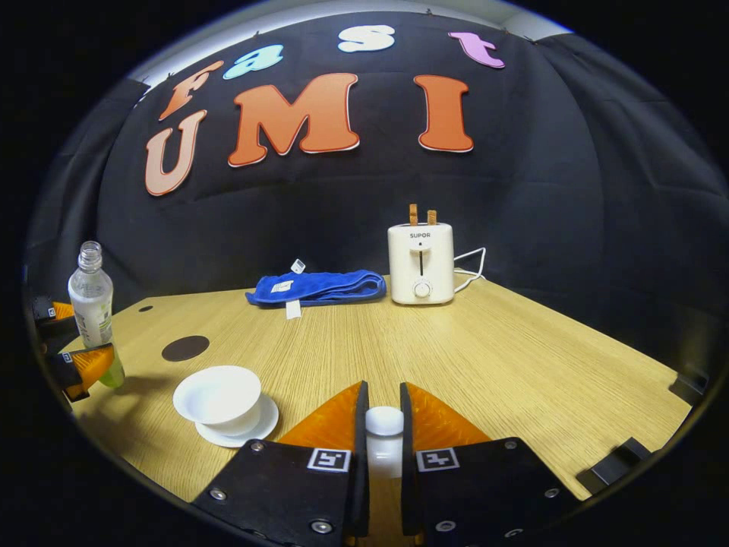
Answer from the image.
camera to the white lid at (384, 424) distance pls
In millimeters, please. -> About 105 millimeters.
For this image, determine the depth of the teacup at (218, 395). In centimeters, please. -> About 16.2 centimeters.
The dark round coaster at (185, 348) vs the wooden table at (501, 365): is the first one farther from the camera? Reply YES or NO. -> YES.
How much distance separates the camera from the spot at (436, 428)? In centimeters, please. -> About 9.2 centimeters.
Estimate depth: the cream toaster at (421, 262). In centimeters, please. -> About 44.4 centimeters.
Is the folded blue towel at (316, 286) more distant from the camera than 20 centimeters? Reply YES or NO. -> YES.
